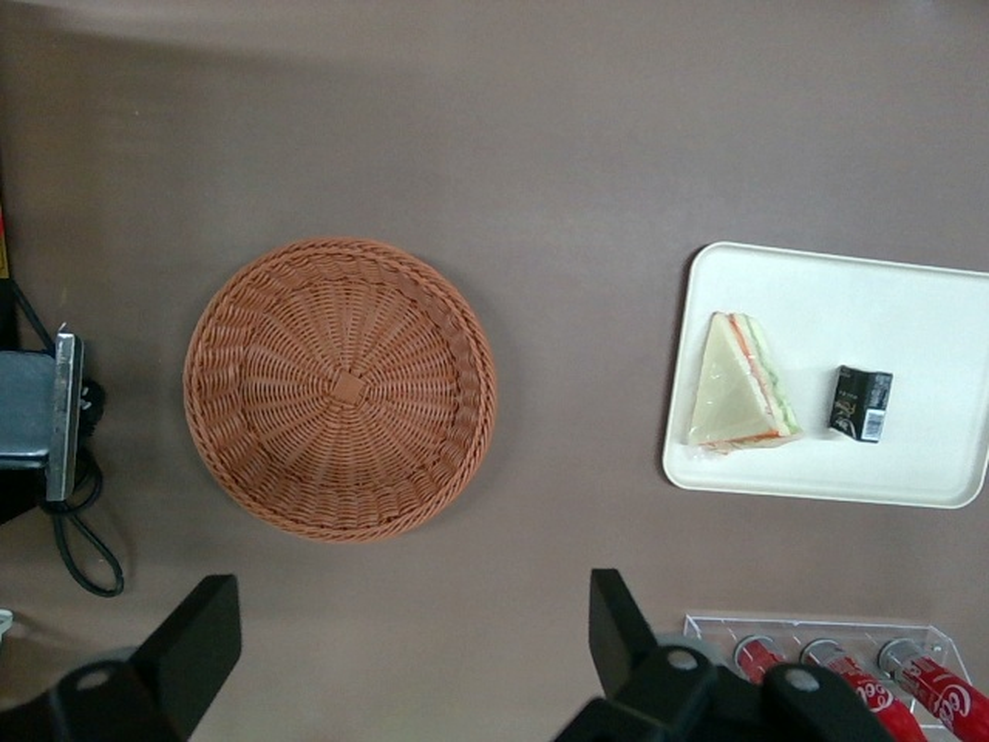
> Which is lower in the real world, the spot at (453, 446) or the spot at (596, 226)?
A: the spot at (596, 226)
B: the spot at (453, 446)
A
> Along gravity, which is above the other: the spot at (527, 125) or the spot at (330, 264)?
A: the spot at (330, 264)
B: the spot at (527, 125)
A
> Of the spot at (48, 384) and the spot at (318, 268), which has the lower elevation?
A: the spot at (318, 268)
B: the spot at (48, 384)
A
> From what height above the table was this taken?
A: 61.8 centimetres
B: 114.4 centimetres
A
